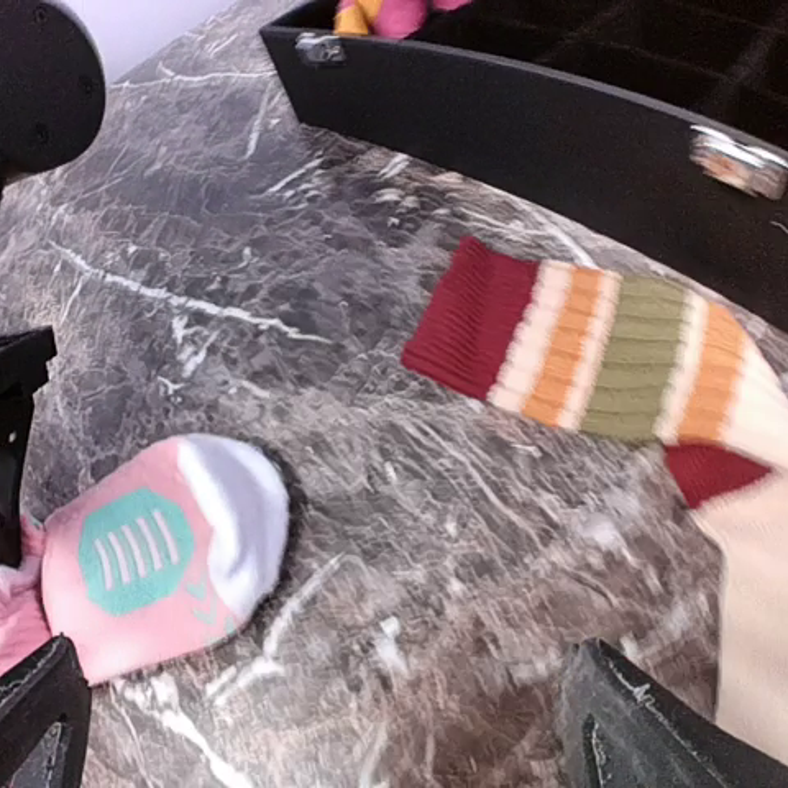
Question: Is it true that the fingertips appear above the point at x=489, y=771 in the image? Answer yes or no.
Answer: Yes.

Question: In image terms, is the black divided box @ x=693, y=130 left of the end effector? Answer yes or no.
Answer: no

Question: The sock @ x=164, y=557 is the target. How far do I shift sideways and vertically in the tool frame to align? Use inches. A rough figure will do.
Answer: Go 2 in to the left and 2 in down.

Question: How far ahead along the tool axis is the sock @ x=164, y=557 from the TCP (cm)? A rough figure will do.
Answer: Still 9 cm.

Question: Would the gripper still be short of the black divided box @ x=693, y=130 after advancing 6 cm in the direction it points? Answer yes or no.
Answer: yes

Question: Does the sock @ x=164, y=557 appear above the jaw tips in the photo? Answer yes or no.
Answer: Yes.

